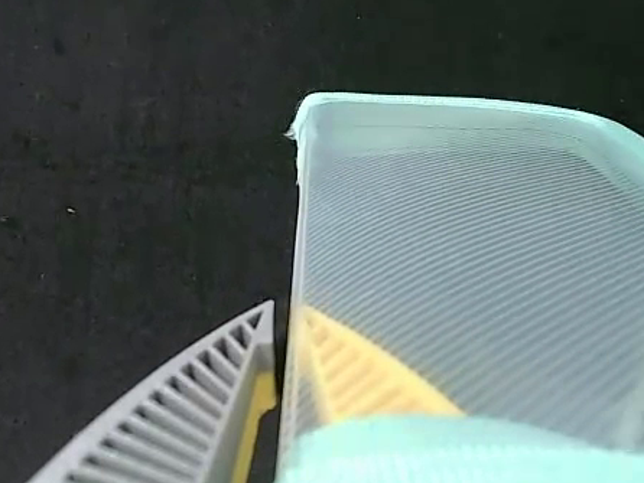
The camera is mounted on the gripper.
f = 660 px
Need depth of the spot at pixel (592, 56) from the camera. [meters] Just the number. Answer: 0.278
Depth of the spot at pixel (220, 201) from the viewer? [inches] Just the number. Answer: 10.4
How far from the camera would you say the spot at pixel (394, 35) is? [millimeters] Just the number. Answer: 277
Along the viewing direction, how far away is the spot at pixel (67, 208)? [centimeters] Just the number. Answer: 26.4
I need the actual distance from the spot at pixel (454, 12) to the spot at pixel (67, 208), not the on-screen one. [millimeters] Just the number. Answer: 181
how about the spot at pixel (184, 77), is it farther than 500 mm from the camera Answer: Nope.
